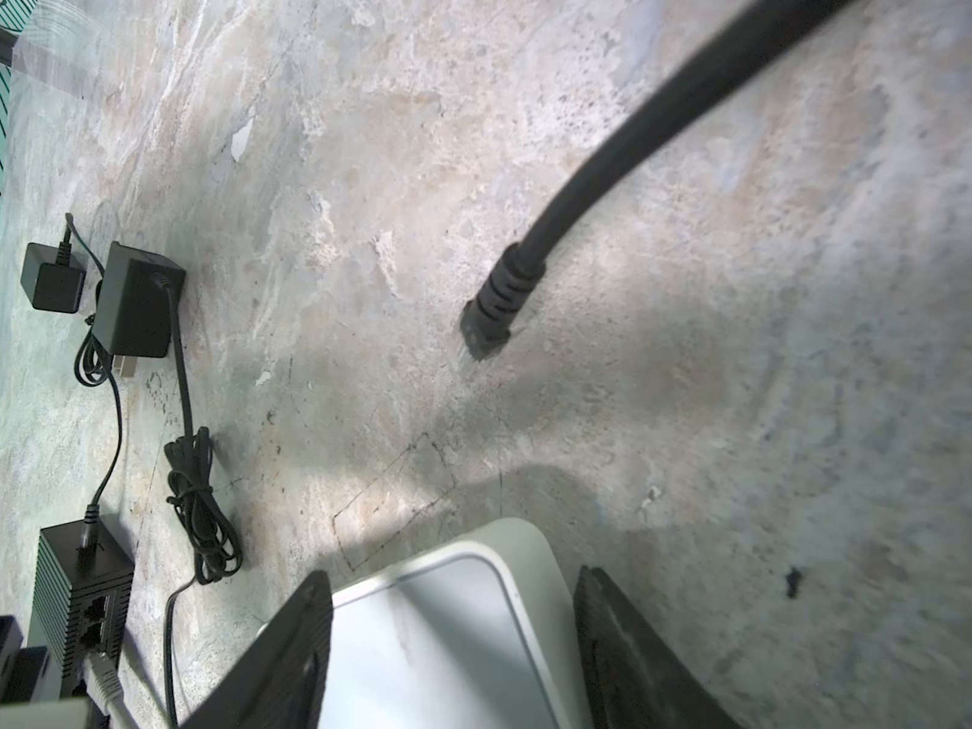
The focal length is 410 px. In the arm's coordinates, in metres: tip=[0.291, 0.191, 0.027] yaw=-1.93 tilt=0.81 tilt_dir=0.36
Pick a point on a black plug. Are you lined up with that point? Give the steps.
Black plug: pixel (492, 310)
Spot straight below the gripper: (493, 563)
Gap right in the image ≈ 0.016 m
Gap up in the image ≈ 0.059 m
Image right, in the arm's axes = (cos(yaw), sin(yaw)) = (cos(-1.93), sin(-1.93)) = (-0.352, -0.936)
Image up, in the arm's axes = (-sin(yaw), cos(yaw)) = (0.936, -0.352)
Move = gap right × image right + gap up × image up = 0.016 × (-0.352, -0.936) + 0.059 × (0.936, -0.352) = (0.050, -0.036) m
Target = tip + move = (0.291, 0.191) + (0.050, -0.036) = (0.341, 0.155) m
Distance to move = √(0.050² + (-0.036)²) = 0.062 m
Lined up (within 0.02 m)? 0.062 ≥ 0.02, so no
